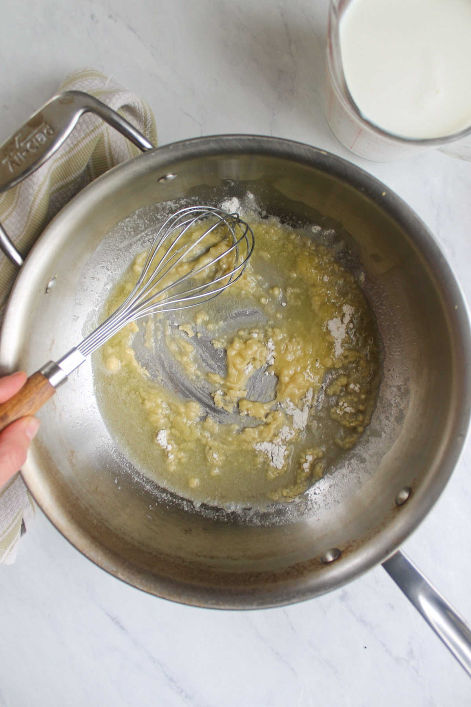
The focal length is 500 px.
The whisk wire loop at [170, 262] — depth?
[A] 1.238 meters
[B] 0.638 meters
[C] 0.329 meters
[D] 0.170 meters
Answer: [C]
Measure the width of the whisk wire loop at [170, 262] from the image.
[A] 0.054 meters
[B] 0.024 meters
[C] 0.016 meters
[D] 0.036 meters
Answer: [A]
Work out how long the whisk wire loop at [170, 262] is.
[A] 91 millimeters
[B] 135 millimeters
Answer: [B]
